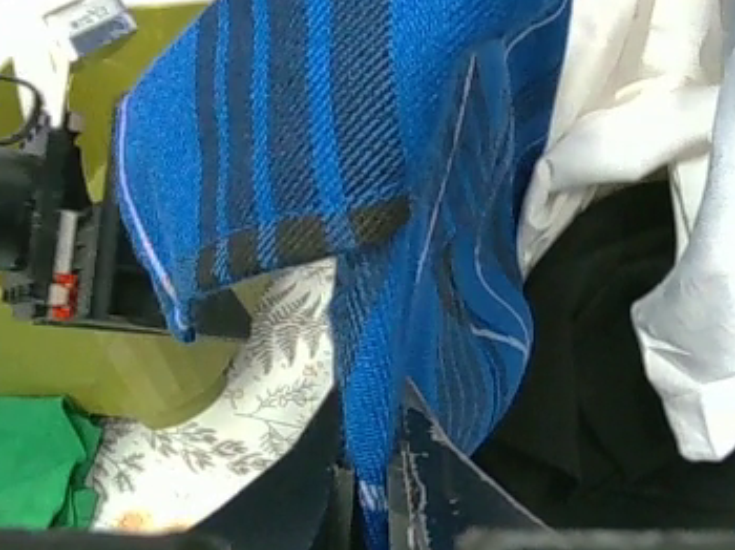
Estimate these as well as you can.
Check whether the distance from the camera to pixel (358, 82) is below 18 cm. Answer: Yep.
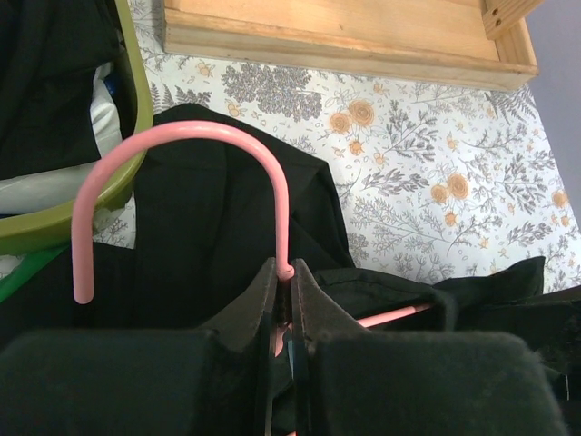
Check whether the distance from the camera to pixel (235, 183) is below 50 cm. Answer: Yep.
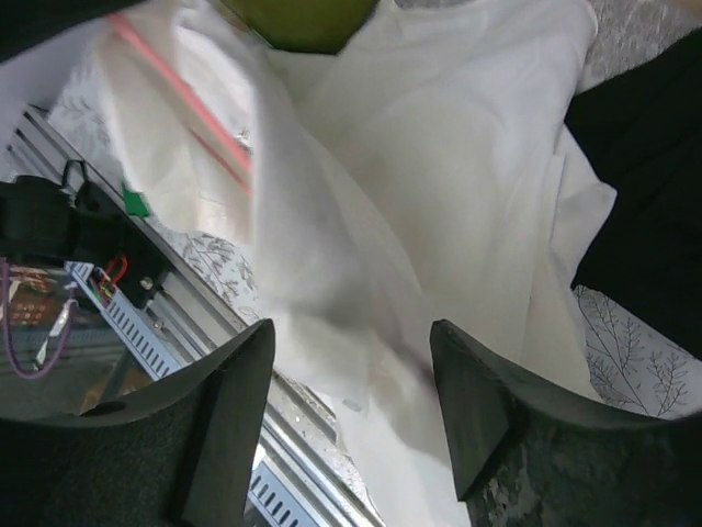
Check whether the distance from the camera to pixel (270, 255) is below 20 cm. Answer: Yep.
